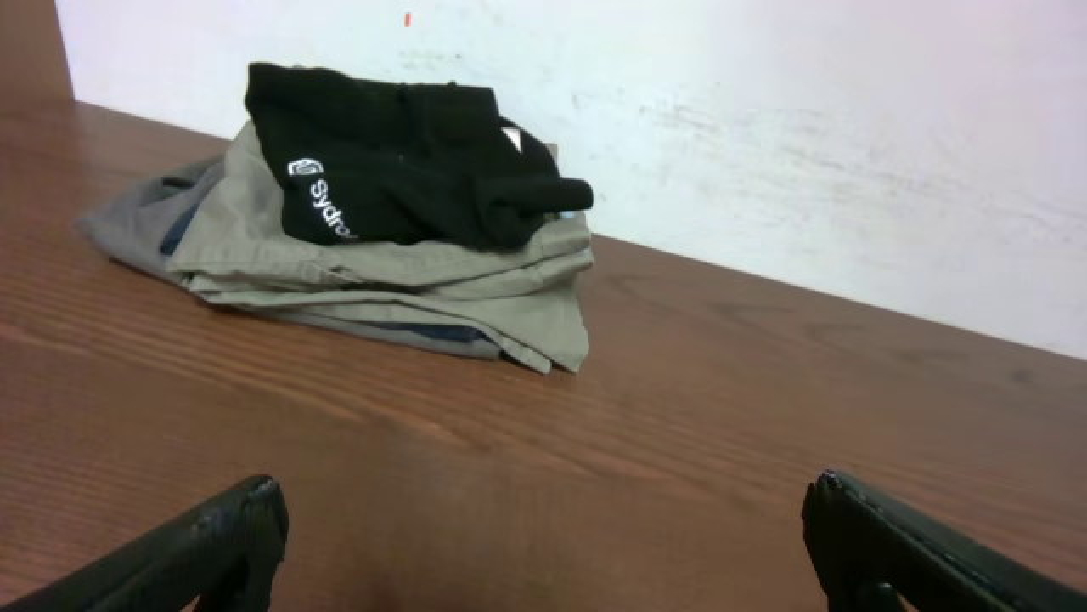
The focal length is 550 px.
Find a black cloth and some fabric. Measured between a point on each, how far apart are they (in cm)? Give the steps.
Black cloth: at (398, 164), depth ≈ 37.8 cm
Fabric: at (129, 228), depth ≈ 36.9 cm
Offset in the image plane ≈ 18.6 cm
Depth offset = 37.8 - 36.9 = 0.9 cm
Distance = √(offset in the image plane² + depth offset²) = √(18.6² + 0.9²) = 18.6 cm
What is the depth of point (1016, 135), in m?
0.523
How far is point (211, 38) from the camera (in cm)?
54.9
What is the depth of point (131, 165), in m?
0.508
